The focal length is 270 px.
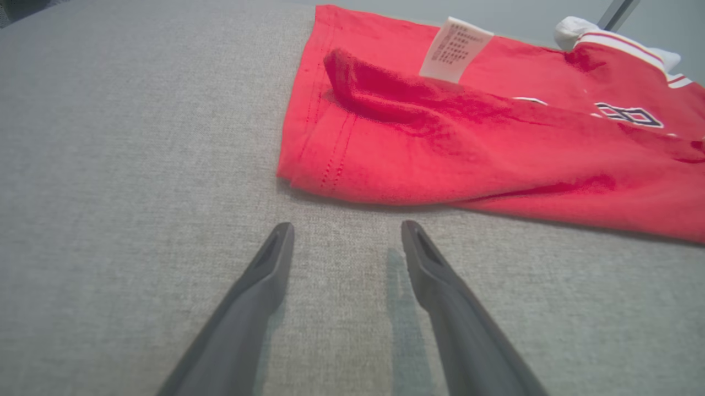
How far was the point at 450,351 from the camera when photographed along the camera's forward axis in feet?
0.210

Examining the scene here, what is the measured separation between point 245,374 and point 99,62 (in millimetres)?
231

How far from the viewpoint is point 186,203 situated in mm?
120

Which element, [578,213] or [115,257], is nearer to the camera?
[115,257]

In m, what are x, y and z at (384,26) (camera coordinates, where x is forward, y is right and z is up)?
(0.250, 0.031, 0.156)

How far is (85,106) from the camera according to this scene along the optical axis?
0.150 m

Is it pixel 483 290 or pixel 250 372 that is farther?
pixel 483 290

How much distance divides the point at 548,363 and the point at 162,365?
14.1cm

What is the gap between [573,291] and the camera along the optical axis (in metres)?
0.119

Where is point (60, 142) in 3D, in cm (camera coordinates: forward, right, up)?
(13.2, -14.9, 2.6)

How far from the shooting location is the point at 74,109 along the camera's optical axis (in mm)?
147

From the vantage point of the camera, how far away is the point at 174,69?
0.179 meters

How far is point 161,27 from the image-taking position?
219 mm

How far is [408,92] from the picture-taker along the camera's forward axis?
0.151 metres

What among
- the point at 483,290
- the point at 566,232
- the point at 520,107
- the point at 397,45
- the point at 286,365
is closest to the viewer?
the point at 286,365

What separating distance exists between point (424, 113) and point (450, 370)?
0.121 metres

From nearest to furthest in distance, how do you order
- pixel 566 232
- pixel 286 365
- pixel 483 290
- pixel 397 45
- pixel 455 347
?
pixel 455 347, pixel 286 365, pixel 483 290, pixel 566 232, pixel 397 45

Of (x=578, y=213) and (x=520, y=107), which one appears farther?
(x=520, y=107)

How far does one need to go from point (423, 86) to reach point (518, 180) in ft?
0.227

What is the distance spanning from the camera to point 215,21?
0.237 meters

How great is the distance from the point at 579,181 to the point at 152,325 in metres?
0.199

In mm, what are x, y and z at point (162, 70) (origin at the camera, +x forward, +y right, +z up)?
(178, -126, 82)
